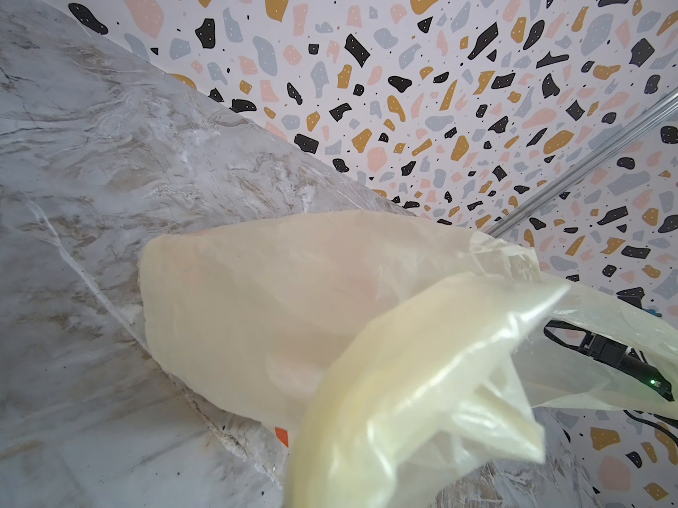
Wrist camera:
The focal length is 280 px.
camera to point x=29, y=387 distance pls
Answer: 7.4 inches
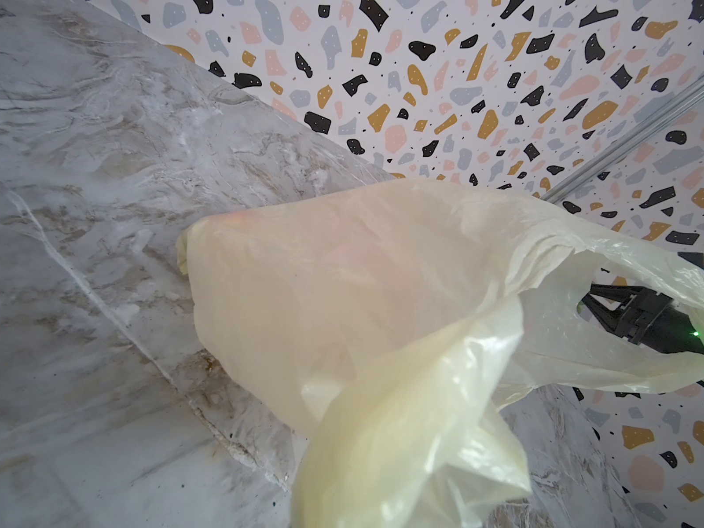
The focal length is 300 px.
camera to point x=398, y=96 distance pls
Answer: 23.7 inches
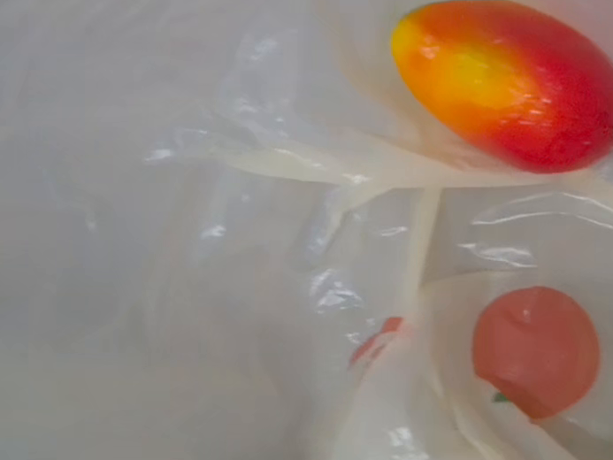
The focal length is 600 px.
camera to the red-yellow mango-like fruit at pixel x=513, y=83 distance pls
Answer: 8.1 inches
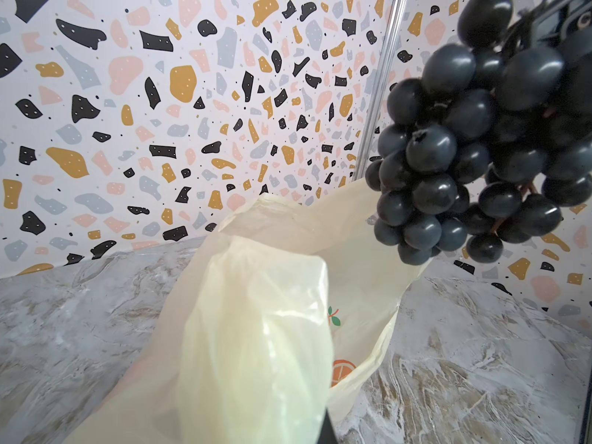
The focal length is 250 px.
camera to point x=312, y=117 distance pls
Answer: 29.4 inches
